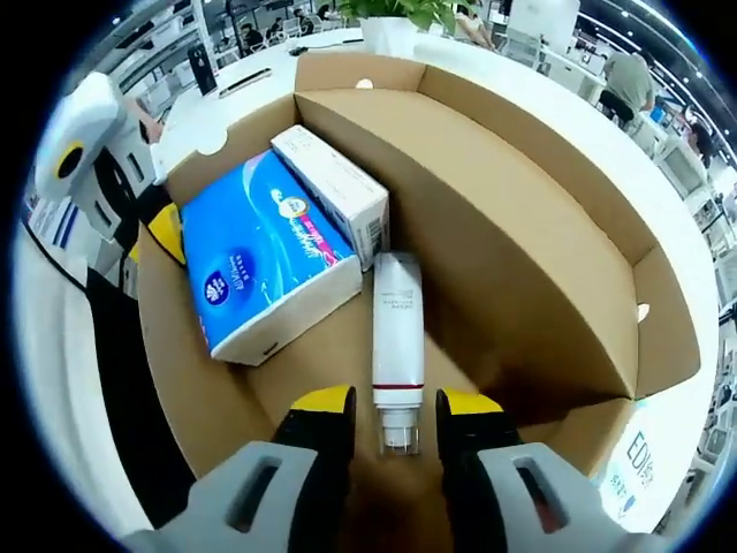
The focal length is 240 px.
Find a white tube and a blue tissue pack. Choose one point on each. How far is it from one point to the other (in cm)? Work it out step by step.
White tube: at (395, 334), depth ≈ 12.5 cm
Blue tissue pack: at (259, 259), depth ≈ 11.1 cm
Gap across the image ≈ 7.9 cm
Depth gap = 12.5 - 11.1 = 1.4 cm
Straight-line distance = sqrt(gap across the image^2 + depth gap^2) = sqrt(7.9^2 + 1.4^2) = 8.0 cm
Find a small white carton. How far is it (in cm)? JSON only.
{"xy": [333, 184], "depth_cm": 12.4}
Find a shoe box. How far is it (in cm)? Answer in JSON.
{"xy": [541, 219], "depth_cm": 9.9}
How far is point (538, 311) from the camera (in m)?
0.086
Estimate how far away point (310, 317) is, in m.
0.139
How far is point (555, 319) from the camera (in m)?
0.079
